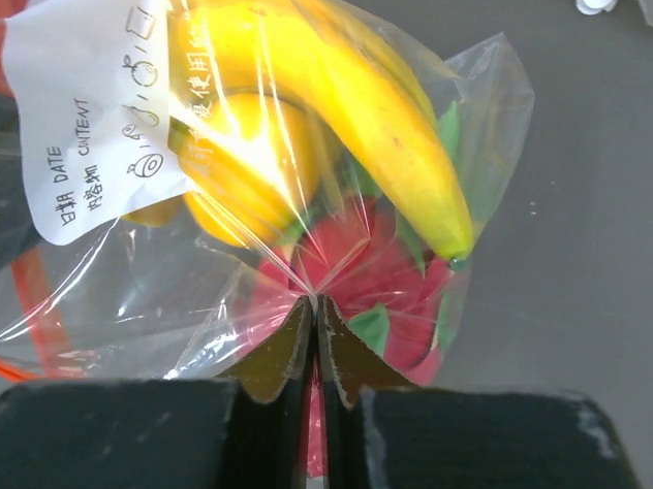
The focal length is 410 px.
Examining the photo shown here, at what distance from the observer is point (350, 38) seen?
0.483 ft

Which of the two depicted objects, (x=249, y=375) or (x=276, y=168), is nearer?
(x=249, y=375)

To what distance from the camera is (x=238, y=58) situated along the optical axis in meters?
0.150

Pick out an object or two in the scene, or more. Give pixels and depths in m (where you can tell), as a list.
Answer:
- pink-red dragon fruit [377,270]
- banana [377,112]: 0.143 m
- round yellow-orange fruit [254,164]: 0.158 m

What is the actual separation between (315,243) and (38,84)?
0.343 feet

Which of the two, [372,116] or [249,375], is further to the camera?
[372,116]

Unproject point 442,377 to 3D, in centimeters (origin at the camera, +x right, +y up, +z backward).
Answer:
(6.7, -7.6, -23.0)

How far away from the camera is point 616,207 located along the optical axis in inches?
8.38

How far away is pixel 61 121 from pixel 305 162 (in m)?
0.084

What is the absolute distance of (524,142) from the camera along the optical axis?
8.87 inches

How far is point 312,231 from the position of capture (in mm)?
165

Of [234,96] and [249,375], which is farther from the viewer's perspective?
[234,96]

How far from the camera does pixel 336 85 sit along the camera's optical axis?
14.4cm

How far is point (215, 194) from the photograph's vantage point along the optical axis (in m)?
0.162

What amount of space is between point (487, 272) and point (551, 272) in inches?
1.30

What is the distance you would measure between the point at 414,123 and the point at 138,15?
0.326 feet

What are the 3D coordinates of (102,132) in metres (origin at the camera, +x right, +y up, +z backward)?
(-0.074, 0.037, -0.133)

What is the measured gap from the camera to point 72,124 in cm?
12.9
